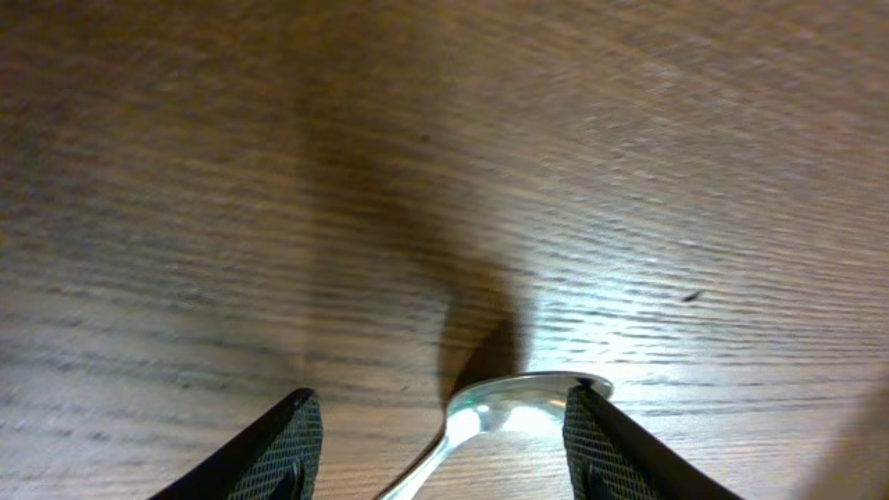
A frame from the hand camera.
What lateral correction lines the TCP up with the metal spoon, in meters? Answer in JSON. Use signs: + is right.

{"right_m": 0.017}

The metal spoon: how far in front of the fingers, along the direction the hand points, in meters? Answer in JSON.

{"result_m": 0.014}

